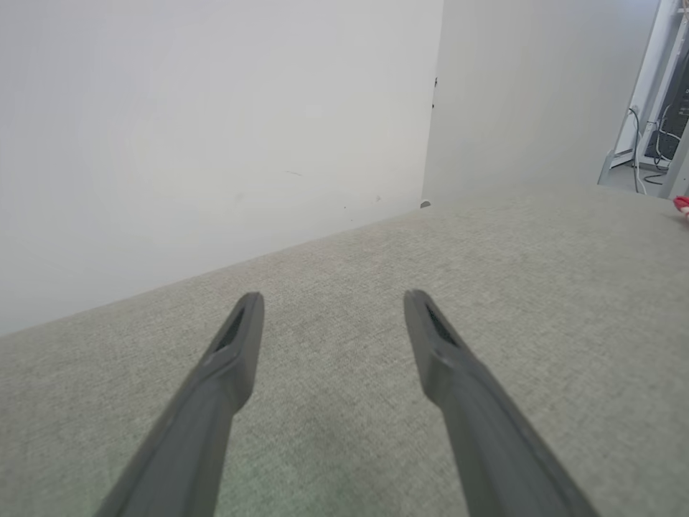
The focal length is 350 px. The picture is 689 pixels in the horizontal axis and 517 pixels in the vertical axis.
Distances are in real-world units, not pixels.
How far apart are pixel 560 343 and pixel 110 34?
0.419 meters

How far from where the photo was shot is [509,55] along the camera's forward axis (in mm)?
643

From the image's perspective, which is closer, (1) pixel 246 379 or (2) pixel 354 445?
(1) pixel 246 379

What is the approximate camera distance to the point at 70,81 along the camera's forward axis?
0.962ft

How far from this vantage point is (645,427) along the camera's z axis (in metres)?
0.144

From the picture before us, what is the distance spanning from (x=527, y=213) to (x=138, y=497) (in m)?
0.392

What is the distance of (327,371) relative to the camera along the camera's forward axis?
0.561 ft

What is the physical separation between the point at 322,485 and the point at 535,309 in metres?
0.159

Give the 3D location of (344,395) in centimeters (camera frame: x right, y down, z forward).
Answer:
(0.0, 6.1, 15.9)

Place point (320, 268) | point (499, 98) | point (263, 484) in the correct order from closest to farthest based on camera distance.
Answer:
point (263, 484) → point (320, 268) → point (499, 98)

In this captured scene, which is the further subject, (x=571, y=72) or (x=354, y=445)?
(x=571, y=72)

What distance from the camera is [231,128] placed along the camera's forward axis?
40.3 cm

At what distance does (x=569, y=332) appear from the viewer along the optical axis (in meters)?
0.195

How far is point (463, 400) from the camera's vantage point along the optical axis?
71 millimetres

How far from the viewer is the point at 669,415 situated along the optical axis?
0.489 ft

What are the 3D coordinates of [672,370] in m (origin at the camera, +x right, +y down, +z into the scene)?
(0.160, 0.055, 0.171)

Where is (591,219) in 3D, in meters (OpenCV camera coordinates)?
(0.246, -0.039, 0.352)

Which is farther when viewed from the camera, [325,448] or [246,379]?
[325,448]

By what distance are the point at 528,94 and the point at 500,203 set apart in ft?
1.532

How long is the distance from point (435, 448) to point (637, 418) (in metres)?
0.089

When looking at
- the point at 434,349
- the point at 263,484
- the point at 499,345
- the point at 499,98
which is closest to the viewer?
the point at 434,349

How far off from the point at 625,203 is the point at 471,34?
0.371m

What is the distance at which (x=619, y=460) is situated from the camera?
13.2 centimetres
